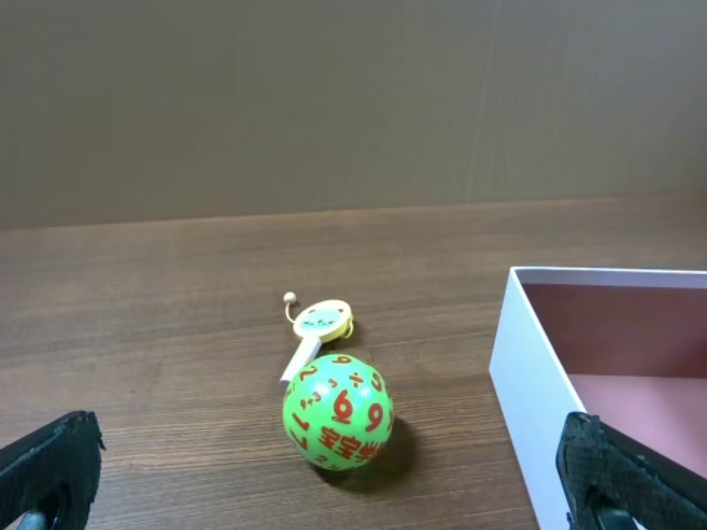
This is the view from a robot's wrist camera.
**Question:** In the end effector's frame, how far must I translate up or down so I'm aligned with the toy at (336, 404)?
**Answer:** 10.7 cm down.

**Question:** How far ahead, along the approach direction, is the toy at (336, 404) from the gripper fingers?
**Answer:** Roughly 12.7 cm.

